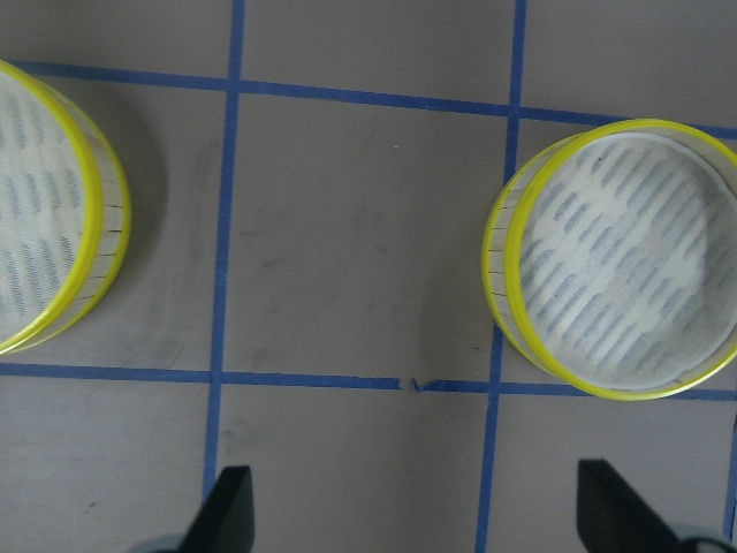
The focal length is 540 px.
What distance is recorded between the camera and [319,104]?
17.38 inches

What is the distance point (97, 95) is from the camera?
1.383 ft

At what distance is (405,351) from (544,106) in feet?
0.796

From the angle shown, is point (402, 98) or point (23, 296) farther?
point (402, 98)

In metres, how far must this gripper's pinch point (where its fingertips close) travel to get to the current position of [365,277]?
0.298

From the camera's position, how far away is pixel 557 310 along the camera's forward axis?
44.4 centimetres

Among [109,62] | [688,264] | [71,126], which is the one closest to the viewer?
[71,126]

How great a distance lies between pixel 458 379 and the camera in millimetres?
465

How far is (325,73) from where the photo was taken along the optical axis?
0.440 m

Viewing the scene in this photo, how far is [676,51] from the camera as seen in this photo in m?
0.471

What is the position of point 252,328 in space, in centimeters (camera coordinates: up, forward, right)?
(-4.3, 44.4, -9.8)

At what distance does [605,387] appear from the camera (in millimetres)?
435

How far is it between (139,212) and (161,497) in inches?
9.25

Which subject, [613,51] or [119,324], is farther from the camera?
[613,51]

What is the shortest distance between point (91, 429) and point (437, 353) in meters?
0.291

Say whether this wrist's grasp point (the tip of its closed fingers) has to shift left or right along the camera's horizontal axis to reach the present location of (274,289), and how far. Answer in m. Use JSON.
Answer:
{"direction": "left", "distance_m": 0.092}

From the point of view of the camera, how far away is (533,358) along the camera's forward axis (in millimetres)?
431

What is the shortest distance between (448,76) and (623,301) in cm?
24.0

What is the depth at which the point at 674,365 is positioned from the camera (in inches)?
17.69

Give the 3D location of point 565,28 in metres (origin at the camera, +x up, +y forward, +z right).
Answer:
(0.214, 0.460, 0.168)

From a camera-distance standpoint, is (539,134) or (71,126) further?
(539,134)

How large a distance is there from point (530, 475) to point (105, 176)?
0.424 meters

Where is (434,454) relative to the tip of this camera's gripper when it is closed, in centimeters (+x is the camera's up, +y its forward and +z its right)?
(-9.7, 30.6, 4.4)

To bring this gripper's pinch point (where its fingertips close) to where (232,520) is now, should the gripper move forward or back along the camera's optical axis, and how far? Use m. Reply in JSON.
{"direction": "back", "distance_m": 0.036}

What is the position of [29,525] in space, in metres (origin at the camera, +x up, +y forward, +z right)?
(-0.204, 0.433, -0.279)

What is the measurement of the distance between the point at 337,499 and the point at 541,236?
0.920ft

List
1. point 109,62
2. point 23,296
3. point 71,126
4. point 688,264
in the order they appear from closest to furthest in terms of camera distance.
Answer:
point 71,126, point 23,296, point 109,62, point 688,264
